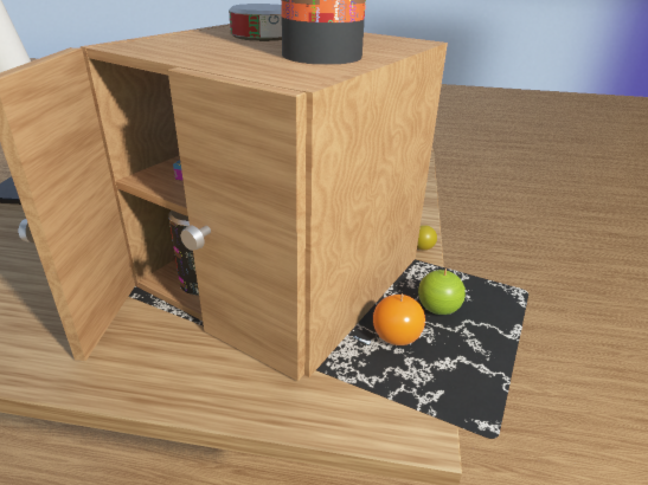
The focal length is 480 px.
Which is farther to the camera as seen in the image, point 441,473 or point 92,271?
point 92,271

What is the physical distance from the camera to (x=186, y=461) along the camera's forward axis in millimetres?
1284

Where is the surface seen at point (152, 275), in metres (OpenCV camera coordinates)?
(-0.258, 0.049, 0.724)

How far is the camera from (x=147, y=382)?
1.851ft

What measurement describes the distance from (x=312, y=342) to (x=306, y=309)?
5.0 centimetres

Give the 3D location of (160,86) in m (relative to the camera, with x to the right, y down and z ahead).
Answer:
(-0.216, -0.206, 0.636)

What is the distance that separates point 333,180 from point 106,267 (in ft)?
1.113

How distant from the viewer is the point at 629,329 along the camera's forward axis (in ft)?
5.819

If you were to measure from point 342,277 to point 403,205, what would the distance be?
0.163 meters

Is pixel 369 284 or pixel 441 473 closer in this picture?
pixel 441 473

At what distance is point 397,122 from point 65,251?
40.1 centimetres

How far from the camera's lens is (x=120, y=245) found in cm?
65.8

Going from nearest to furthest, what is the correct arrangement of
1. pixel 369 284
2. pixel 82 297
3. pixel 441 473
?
pixel 441 473, pixel 82 297, pixel 369 284

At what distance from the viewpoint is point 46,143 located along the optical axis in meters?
0.485

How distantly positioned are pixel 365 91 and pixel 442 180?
2.482m

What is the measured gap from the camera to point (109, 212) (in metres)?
0.623

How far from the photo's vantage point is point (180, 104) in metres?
0.470

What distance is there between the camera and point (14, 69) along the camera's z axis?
0.444 meters

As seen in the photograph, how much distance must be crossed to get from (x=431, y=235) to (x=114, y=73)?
0.520m

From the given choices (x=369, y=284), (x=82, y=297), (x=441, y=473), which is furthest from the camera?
(x=369, y=284)

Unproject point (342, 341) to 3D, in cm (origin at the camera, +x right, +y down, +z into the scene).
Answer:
(2.5, 12.9, 62.9)

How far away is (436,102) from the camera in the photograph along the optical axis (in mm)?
654
